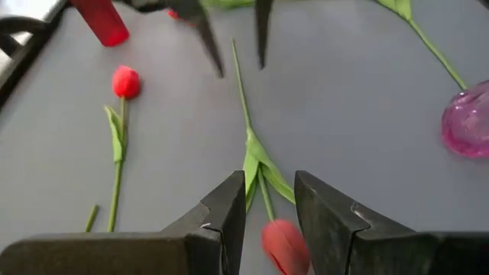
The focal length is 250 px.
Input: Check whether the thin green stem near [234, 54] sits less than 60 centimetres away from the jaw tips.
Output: Yep
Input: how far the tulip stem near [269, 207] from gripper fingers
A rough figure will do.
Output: Roughly 13 centimetres
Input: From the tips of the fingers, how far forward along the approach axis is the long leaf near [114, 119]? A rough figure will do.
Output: Roughly 21 centimetres
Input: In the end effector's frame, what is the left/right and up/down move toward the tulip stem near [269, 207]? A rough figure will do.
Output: Right: 1 centimetre, then down: 8 centimetres
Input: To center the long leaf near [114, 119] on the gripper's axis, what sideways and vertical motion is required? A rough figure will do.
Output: Left: 18 centimetres, then down: 3 centimetres
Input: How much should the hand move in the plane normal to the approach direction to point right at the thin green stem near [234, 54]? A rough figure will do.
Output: Left: 3 centimetres, then up: 5 centimetres
